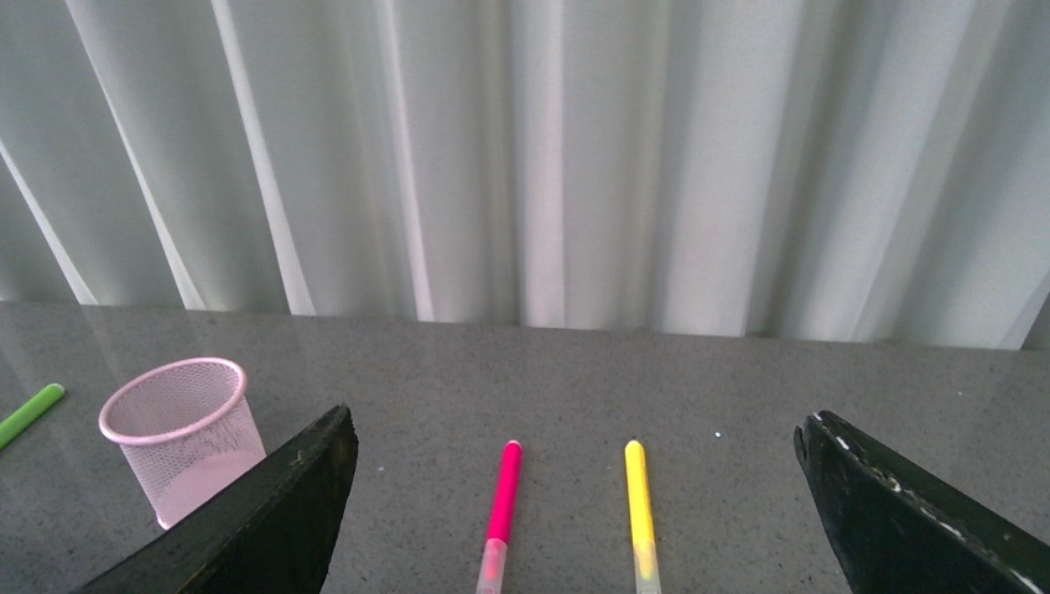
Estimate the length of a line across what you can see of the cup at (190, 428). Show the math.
True size ≈ 7.7 cm
Endpoints: (132, 466), (244, 395)
Apparent size = sqrt((244 - 132)^2 + (466 - 395)^2) = 133 px
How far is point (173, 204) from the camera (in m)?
0.618
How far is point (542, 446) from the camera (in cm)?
47.9
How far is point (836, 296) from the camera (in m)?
0.593
